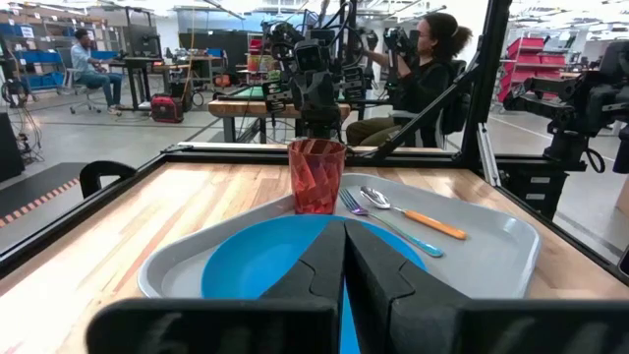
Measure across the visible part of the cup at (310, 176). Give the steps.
True span ≈ 7.6 cm
Endpoints: (291, 176), (340, 176)
Span in pixels = 340 − 291 = 49 px
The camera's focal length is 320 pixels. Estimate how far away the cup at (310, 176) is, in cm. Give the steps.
Distance from the camera = focal length × true span ÷ span in pixels = 320 × 7.6 ÷ 49 = 49.6 cm
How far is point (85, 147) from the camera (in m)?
3.647
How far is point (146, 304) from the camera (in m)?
0.035
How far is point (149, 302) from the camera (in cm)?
3.5
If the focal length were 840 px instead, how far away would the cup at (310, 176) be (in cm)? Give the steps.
Distance from the camera = focal length × true span ÷ span in pixels = 840 × 7.6 ÷ 49 = 130.3 cm
